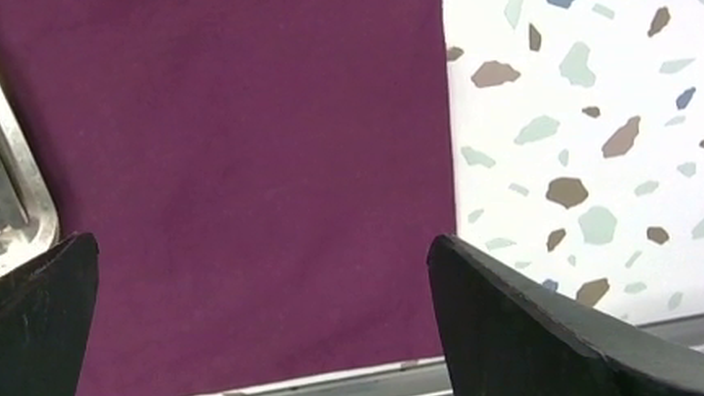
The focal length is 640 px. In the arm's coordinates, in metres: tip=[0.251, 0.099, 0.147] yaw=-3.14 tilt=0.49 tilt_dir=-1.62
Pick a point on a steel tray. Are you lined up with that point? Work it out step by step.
Steel tray: pixel (4, 137)
Where the gripper would land: (256, 98)
Error right in the picture ≈ -0.108 m
Error up in the picture ≈ -0.015 m
Picture right, in the arm's axes = (cos(yaw), sin(yaw)) = (cos(-3.14), sin(-3.14)) = (-1.000, -0.002)
Picture up, in the arm's axes = (-sin(yaw), cos(yaw)) = (0.002, -1.000)
Move = error right × picture right + error up × picture up = -0.108 × (-1.000, -0.002) + (-0.015) × (0.002, -1.000) = (0.108, 0.015) m
New position = tip + move = (0.251, 0.099) + (0.108, 0.015) = (0.359, 0.114) m
Distance to move = √(0.108² + 0.015²) = 0.109 m
Lined up (within 0.02 m)? 0.109 ≥ 0.02, so no
